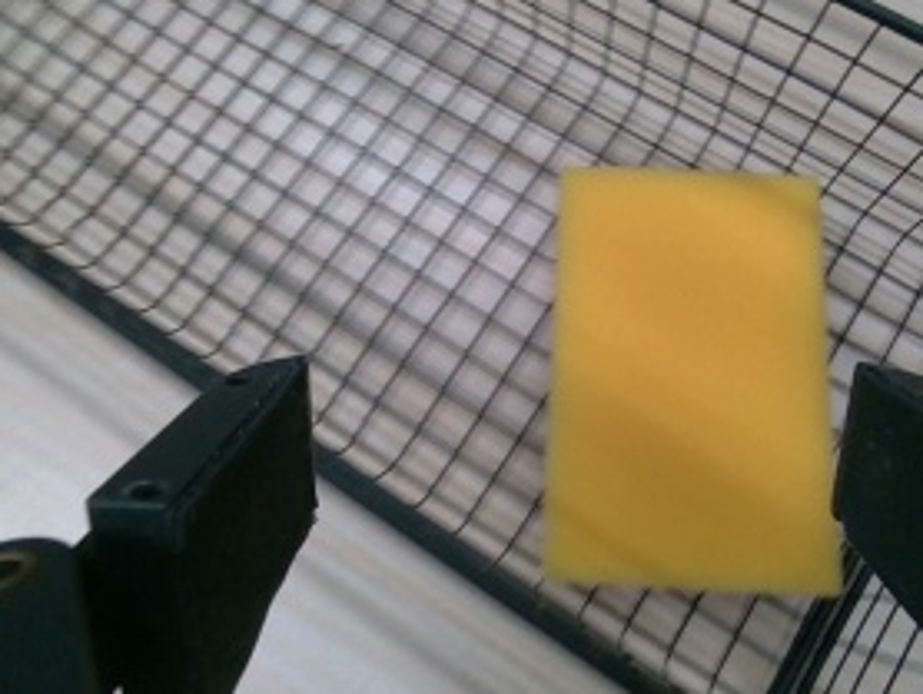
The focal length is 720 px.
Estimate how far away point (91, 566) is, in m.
0.063
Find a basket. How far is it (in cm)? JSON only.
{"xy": [253, 137], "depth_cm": 23.9}
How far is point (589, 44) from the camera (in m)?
0.240
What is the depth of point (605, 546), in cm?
16.6
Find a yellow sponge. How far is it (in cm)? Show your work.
Pixel: (688, 503)
Opposite edges: (692, 174), (692, 586)
Size in pixels = 586 - 174 = 412 px
Actual size ≈ 10.4 cm
Depth = focal length × actual size / size in pixels = 720 × 10.4 / 412 = 18.2 cm
